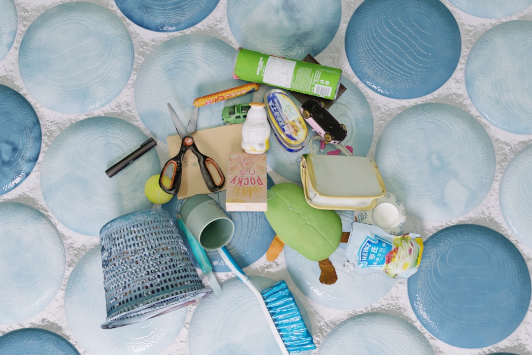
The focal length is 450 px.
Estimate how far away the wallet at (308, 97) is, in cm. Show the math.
Edges: (302, 60), (340, 95)
Physical size ≈ 12.0 cm
Apparent size = √((340 - 302)² + (95 - 60)²) = 52 px
Distance from the camera = focal length · physical size / apparent size = 450 · 12.0 / 52 = 103.8 cm
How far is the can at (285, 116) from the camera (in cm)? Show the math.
Edges: (273, 88), (299, 151)
Physical size ≈ 15.1 cm
Apparent size = √((299 - 273)² + (151 - 88)²) = 68 px
Distance from the camera = focal length · physical size / apparent size = 450 · 15.1 / 68 = 99.9 cm
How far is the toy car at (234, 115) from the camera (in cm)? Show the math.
Edges: (222, 111), (250, 107)
Physical size ≈ 6.5 cm
Apparent size = √((250 - 222)² + (111 - 107)²) = 28 px
Distance from the camera = focal length · physical size / apparent size = 450 · 6.5 / 28 = 104.5 cm
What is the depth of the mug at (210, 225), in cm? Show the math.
Edges: (188, 197), (225, 245)
Physical size ≈ 13.0 cm
Apparent size = √((225 - 188)² + (245 - 197)²) = 61 px
Distance from the camera = focal length · physical size / apparent size = 450 · 13.0 / 61 = 95.9 cm
